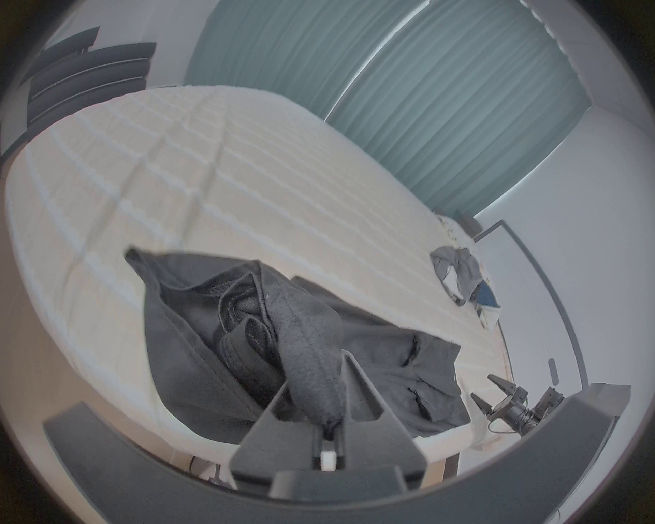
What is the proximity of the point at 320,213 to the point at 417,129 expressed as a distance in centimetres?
145.0

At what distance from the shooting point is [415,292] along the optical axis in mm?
395

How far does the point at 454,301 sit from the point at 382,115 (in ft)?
4.67

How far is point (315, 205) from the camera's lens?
34.9 cm

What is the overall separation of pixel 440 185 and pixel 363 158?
3.139 ft

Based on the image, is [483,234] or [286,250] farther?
[483,234]

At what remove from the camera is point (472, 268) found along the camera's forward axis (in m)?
0.53

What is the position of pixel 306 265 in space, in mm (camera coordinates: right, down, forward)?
(-29, 4, 254)

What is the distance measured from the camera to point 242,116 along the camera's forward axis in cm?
41.3

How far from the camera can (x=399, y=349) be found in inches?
7.32

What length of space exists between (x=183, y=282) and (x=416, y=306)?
0.41 m

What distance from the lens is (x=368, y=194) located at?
579mm

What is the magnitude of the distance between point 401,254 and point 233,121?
58.5 cm

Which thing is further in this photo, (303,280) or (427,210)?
(427,210)

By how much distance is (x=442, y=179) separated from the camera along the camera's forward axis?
1.35m

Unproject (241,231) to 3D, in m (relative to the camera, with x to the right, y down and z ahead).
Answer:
(-0.113, -0.040, 0.220)

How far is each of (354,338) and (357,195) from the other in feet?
1.45

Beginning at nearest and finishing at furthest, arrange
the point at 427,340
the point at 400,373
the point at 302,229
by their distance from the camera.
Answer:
the point at 400,373 → the point at 427,340 → the point at 302,229

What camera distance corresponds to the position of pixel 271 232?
0.817 ft

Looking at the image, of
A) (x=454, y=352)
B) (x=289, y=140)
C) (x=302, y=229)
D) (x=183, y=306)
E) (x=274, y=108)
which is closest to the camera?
(x=183, y=306)

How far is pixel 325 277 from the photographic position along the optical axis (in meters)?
0.26

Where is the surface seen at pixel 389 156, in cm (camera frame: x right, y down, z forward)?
(54.0, -91.0, 133.8)

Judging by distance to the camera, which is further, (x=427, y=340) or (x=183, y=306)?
(x=427, y=340)
